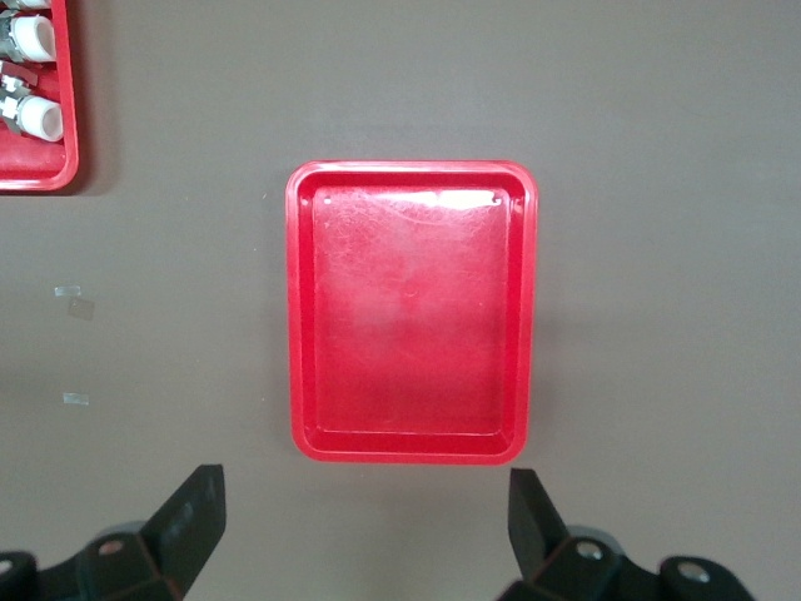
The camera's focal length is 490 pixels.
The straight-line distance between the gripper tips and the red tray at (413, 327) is 39 centimeters.
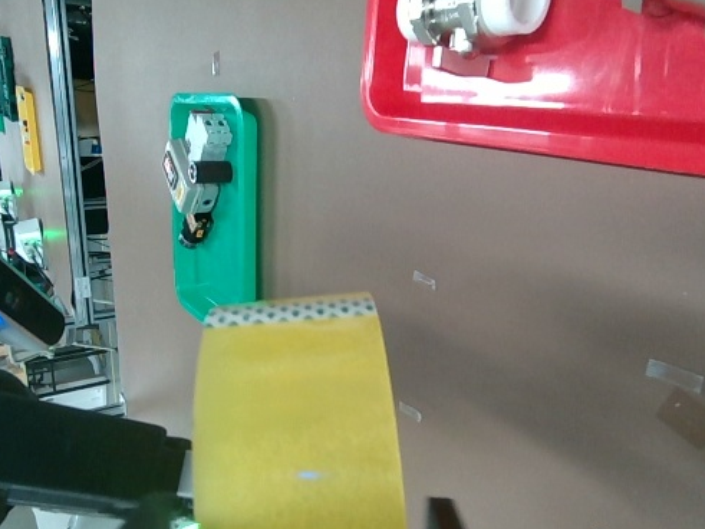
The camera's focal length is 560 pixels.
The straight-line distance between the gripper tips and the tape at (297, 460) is 3 centimeters.
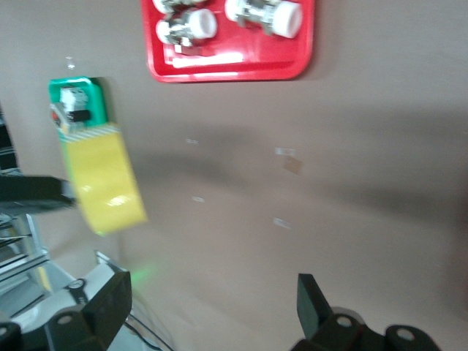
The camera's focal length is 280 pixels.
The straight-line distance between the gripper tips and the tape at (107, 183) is 20 centimeters.
